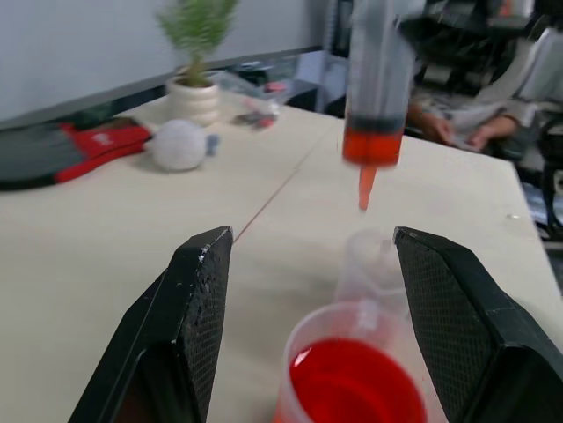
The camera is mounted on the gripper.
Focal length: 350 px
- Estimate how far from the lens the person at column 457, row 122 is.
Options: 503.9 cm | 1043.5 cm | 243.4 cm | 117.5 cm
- 117.5 cm
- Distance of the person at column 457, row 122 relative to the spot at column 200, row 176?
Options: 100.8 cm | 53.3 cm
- 100.8 cm
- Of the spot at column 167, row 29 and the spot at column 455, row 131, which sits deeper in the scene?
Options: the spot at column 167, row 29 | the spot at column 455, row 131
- the spot at column 455, row 131
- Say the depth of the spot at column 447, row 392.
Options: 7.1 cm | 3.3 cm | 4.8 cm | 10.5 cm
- 7.1 cm
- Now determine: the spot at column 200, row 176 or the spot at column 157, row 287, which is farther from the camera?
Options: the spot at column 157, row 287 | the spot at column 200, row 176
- the spot at column 200, row 176
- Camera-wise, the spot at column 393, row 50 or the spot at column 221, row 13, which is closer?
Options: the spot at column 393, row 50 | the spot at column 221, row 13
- the spot at column 393, row 50
